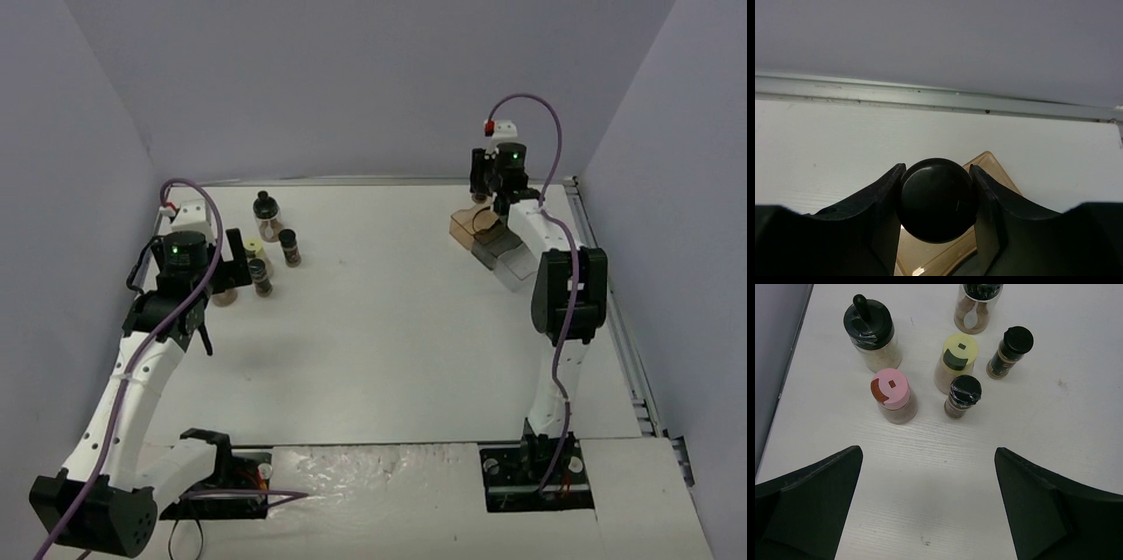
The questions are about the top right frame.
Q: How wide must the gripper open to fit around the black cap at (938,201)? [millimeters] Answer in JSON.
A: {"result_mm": 37}
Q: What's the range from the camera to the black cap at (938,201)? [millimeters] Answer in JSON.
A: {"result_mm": 101}
